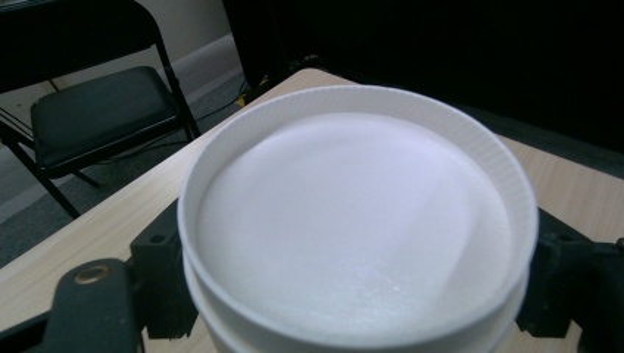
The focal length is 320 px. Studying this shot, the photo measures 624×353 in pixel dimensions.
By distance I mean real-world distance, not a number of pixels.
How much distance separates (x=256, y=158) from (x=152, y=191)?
352 millimetres

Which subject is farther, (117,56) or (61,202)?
(61,202)

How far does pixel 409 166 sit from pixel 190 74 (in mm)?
1779

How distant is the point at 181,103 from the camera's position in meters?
1.005

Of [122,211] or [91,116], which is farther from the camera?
[91,116]

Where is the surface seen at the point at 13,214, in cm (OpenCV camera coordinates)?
(-124.3, 15.5, 132.1)

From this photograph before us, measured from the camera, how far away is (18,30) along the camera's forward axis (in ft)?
2.017

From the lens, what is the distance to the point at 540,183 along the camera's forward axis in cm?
36.8

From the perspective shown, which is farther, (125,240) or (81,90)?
(81,90)

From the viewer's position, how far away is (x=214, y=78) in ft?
5.870

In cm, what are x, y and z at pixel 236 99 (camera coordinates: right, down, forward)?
(-40.6, -41.4, 170.1)

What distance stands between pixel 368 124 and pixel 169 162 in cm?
38.6

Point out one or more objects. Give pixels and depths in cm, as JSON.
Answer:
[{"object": "top cup", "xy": [353, 219], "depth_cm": 8.3}]

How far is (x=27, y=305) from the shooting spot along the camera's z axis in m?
0.308

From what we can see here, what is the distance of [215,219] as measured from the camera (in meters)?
0.083

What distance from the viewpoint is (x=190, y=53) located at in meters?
1.593

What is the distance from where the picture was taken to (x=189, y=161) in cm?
43.2

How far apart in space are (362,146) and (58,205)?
1.659 metres
